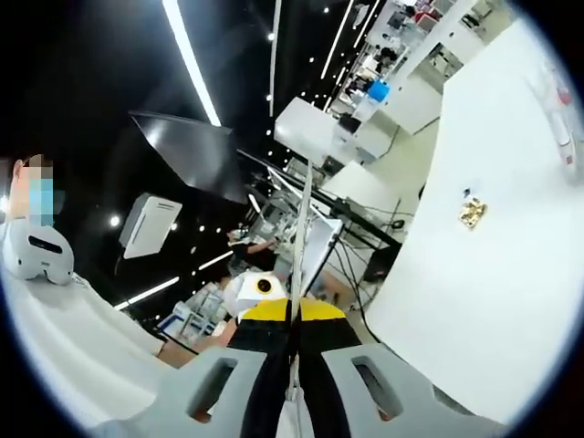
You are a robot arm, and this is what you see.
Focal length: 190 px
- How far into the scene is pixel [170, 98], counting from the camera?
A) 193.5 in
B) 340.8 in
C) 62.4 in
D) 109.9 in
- C) 62.4 in
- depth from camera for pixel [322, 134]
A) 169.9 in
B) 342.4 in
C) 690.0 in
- A) 169.9 in
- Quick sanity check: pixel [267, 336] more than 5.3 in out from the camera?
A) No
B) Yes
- A) No
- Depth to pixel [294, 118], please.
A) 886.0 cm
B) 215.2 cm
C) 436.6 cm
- C) 436.6 cm
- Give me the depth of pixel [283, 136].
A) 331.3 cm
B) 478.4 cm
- B) 478.4 cm
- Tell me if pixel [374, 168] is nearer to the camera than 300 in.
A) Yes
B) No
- A) Yes
